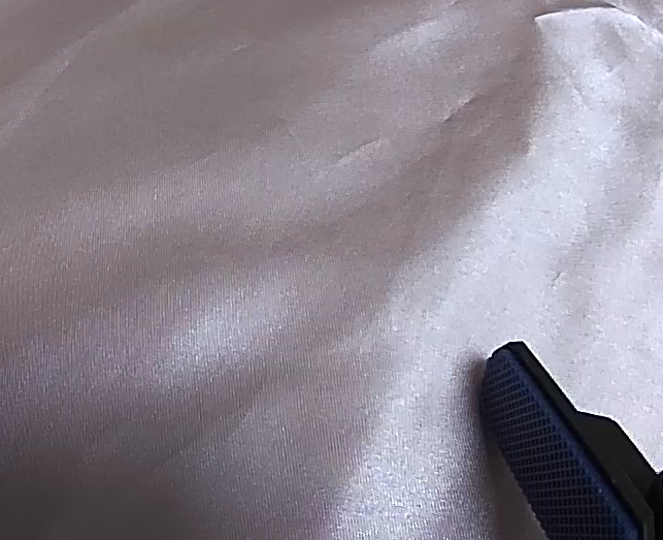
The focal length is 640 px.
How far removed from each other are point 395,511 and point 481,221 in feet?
0.216

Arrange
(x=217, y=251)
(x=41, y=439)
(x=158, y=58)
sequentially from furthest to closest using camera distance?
(x=158, y=58)
(x=217, y=251)
(x=41, y=439)

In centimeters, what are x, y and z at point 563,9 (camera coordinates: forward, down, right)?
(18.3, -7.9, 7.7)

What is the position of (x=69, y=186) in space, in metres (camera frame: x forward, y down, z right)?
(0.130, -0.018, -0.057)

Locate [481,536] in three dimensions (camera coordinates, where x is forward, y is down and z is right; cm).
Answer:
(10.9, 5.0, 2.9)

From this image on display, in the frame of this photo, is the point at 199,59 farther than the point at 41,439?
Yes

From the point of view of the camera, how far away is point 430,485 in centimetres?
11.3

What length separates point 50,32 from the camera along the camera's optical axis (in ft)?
0.492

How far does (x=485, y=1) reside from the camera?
178mm

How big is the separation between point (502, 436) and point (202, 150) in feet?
0.289

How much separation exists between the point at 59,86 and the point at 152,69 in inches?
0.94

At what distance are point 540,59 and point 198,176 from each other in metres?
0.103

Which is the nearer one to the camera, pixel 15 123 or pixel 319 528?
pixel 319 528

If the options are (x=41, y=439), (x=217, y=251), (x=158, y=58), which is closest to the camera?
(x=41, y=439)

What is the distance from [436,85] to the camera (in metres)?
0.158

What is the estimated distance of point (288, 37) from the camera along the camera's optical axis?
0.159 meters

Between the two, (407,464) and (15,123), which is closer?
(407,464)

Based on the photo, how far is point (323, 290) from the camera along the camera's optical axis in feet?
0.418

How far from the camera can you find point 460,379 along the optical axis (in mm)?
123

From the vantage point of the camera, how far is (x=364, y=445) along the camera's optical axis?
115 millimetres

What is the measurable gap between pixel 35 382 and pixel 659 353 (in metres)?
0.132

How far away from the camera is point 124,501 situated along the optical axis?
104 millimetres
